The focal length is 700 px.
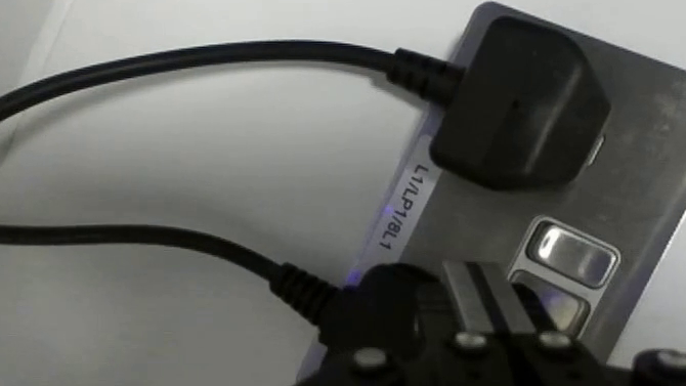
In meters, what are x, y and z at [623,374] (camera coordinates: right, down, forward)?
(0.049, 0.032, 0.123)

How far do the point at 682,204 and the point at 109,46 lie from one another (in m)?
0.22

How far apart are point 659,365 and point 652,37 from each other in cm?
13.4

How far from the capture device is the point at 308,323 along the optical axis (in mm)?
246

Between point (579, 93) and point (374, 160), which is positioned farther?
point (374, 160)

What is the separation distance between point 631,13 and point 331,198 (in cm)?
11.3

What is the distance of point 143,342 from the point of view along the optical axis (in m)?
0.27

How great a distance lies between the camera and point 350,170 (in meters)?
0.25

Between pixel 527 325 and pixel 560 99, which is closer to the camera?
pixel 527 325

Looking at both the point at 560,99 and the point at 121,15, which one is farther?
the point at 121,15

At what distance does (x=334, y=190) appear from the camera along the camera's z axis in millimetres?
247

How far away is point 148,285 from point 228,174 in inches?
2.11

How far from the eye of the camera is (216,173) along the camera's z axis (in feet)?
0.86

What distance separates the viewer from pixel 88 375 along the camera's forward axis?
0.27 meters

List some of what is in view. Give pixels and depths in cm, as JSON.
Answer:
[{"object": "metal wall socket plate", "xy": [677, 108], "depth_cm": 21.3}, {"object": "black plug", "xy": [527, 100], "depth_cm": 20.2}]

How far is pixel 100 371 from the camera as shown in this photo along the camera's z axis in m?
0.27

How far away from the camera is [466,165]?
0.682 ft

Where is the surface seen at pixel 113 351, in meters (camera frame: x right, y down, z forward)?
(-0.090, 0.062, 0.270)
